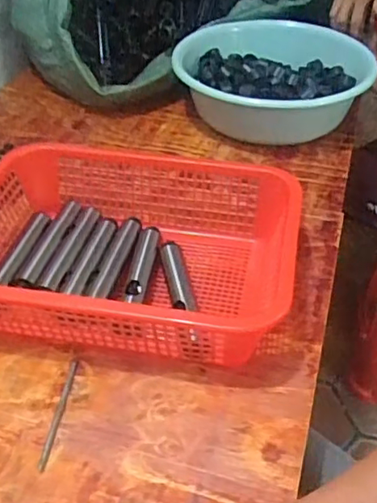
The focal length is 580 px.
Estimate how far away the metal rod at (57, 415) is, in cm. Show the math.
Edge pixels: (76, 359), (39, 472)
True span ~ 10.4 cm
Span in pixels = sqrt((76 - 39)**2 + (472 - 359)**2) = 119 px
Depth = focal length * true span / span in pixels = 580 * 10.4 / 119 = 50.7 cm
